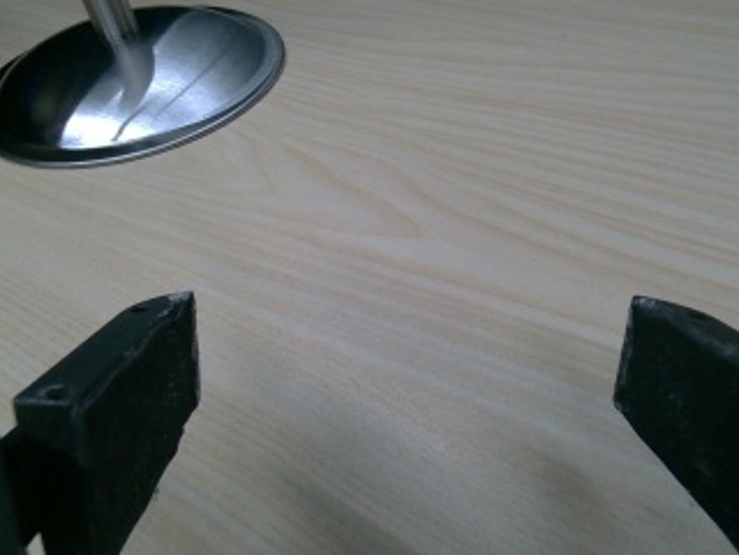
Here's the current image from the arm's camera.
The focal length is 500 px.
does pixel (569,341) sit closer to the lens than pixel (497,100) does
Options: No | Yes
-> Yes
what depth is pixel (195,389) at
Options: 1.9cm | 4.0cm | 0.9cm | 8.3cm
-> 8.3cm
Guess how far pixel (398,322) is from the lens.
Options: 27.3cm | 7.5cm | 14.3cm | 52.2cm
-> 14.3cm
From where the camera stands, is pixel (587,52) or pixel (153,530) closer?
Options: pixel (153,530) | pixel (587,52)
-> pixel (153,530)
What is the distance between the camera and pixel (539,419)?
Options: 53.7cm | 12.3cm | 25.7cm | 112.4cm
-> 12.3cm
